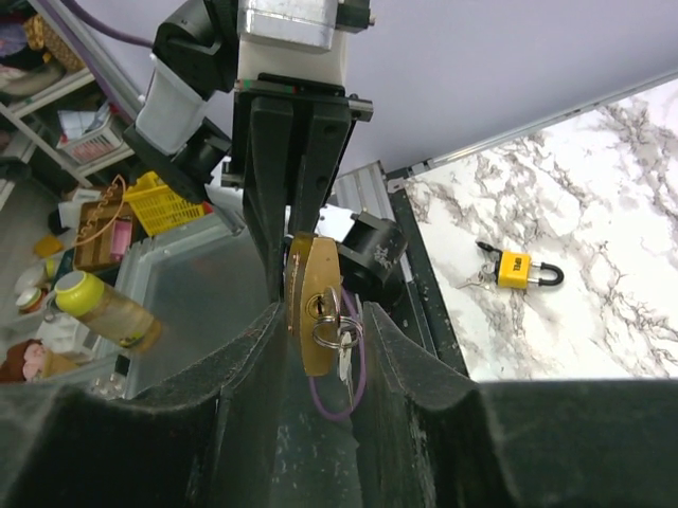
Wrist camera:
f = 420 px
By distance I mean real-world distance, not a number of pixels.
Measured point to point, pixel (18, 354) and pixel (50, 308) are 36 cm apart.
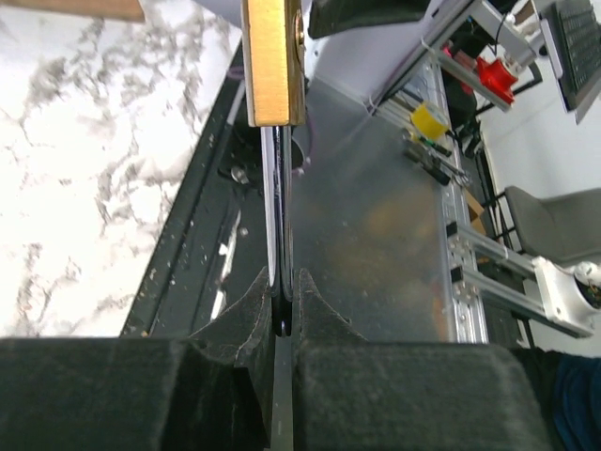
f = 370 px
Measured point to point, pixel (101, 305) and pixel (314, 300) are 37 cm apart.
